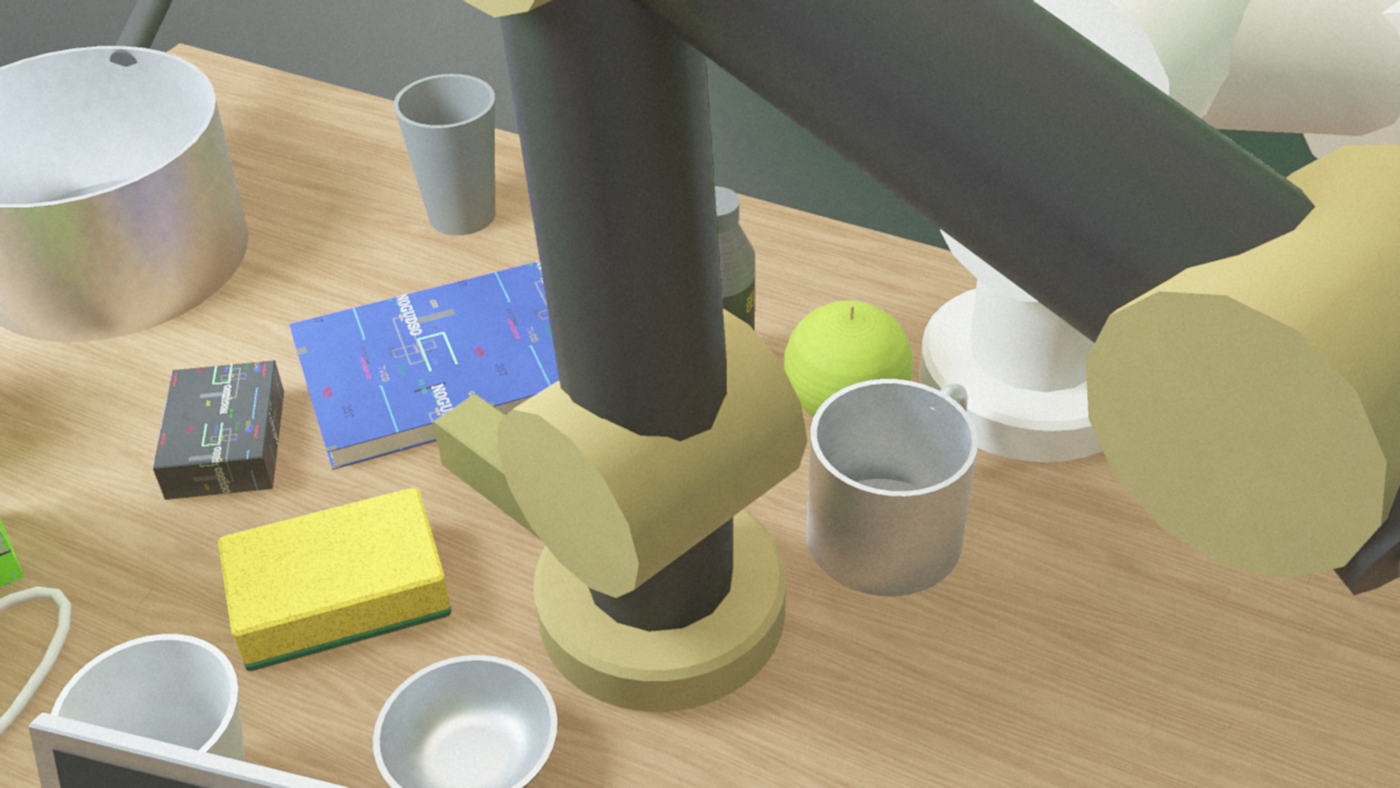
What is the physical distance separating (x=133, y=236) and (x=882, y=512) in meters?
0.531

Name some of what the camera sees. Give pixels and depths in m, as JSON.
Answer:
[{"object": "sponge", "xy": [332, 579], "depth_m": 0.806}, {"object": "mug", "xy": [890, 456], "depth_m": 0.883}]

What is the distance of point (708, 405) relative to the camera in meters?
0.687

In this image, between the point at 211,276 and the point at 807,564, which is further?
the point at 211,276

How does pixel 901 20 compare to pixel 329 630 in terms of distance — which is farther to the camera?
pixel 329 630

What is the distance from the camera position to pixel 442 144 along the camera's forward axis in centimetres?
102.7

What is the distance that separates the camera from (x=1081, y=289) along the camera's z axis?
48.7 cm

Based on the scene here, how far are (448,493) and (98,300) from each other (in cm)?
29.3

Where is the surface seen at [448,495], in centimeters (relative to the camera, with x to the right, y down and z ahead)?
(-15.3, 6.2, 89.8)

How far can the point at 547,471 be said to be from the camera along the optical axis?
70.6cm

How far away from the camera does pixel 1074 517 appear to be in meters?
0.876

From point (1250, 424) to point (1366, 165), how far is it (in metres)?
0.106

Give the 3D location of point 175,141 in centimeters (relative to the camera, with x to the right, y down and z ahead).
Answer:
(-39.8, -19.1, 111.9)

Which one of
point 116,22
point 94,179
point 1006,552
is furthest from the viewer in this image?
point 116,22

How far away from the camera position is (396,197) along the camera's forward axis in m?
1.129

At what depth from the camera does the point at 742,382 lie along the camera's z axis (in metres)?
0.709

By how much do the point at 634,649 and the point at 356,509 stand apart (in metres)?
0.192

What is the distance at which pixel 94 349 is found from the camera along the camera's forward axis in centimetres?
100.5
